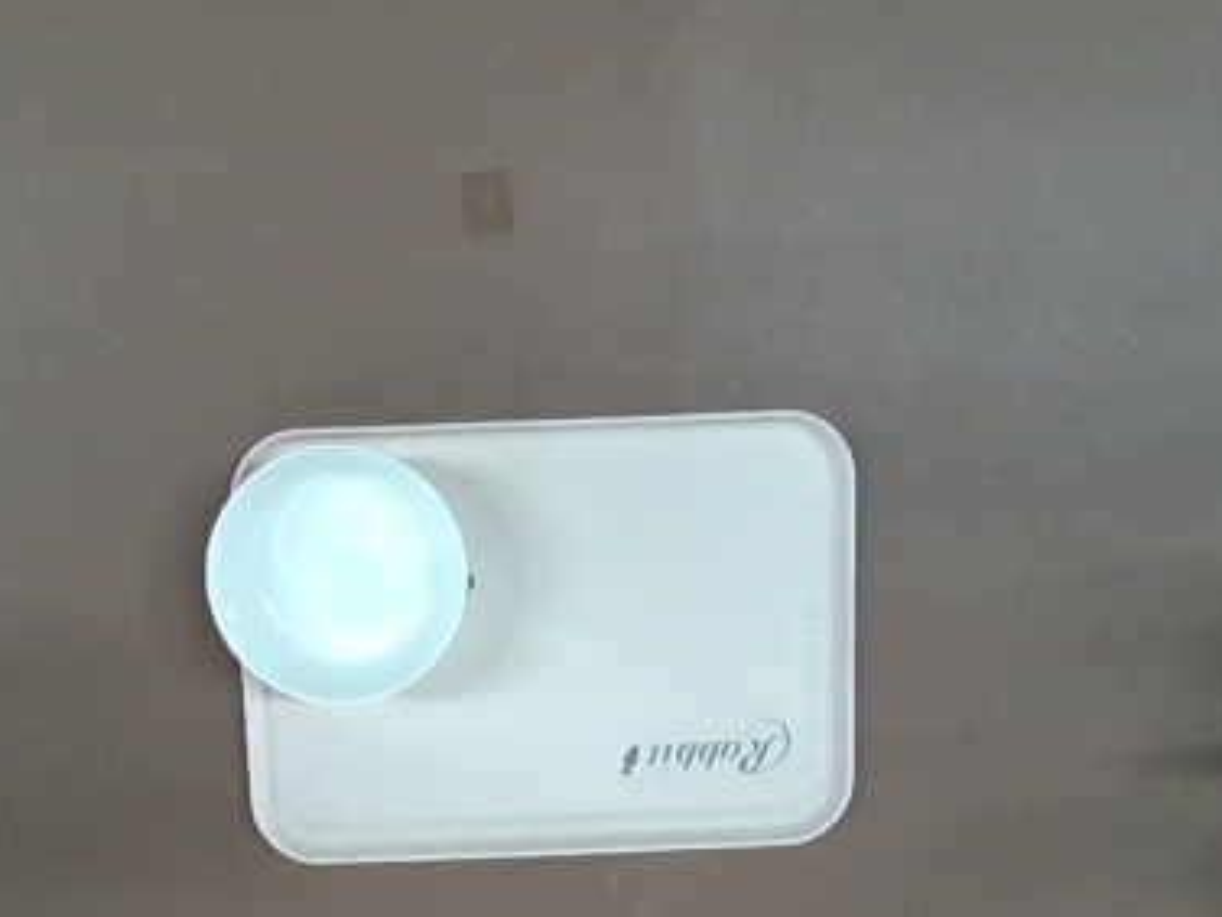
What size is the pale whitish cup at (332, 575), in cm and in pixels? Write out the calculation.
Real size ≈ 11.9 cm
Endpoints: (206, 575), (466, 575)
Size in pixels = 466 - 206 = 260 px
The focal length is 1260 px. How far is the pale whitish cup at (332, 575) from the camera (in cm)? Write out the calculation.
Depth = focal length · real size / size in pixels = 1260 · 11.9 / 260 = 57.7 cm
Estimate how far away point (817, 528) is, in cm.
62.5
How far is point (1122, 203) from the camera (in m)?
0.605
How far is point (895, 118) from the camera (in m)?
0.599
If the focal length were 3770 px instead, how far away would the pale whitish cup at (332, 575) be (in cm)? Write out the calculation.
Depth = focal length · real size / size in pixels = 3770 · 11.9 / 260 = 172.6 cm
